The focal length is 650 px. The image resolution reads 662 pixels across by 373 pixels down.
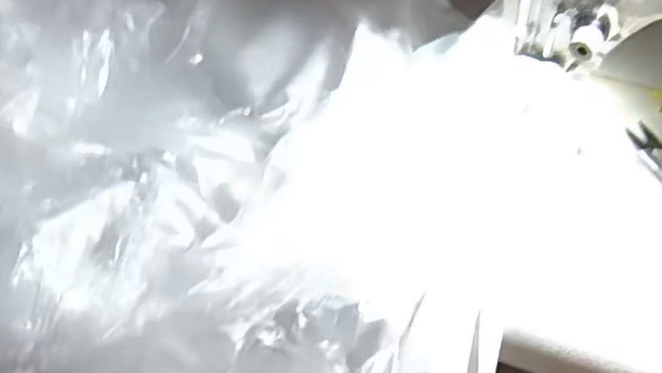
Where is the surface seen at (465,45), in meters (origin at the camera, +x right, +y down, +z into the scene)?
(0.105, -0.107, 0.508)

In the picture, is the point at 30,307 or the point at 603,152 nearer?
the point at 30,307

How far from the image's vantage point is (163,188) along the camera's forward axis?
0.417 meters

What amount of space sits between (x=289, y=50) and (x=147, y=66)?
105 millimetres

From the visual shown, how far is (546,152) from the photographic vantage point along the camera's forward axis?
0.480 metres

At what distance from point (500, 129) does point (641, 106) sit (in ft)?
0.414

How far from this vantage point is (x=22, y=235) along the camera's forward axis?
1.192 ft

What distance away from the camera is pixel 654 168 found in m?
0.465

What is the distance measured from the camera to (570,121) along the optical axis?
0.499 m

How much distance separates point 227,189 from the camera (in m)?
0.433

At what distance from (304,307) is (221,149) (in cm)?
14.3

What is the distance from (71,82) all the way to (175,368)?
21.5 centimetres

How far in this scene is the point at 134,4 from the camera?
1.638 ft

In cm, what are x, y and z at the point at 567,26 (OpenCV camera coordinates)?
(14.4, -9.7, 39.8)

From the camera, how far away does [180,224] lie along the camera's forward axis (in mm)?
417

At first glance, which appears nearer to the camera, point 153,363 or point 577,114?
point 153,363

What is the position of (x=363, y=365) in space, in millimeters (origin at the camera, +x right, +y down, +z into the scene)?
(17, 91, 324)

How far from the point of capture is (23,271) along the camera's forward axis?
35.5cm

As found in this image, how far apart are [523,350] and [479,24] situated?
0.263m

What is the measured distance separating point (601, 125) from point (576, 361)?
0.673ft
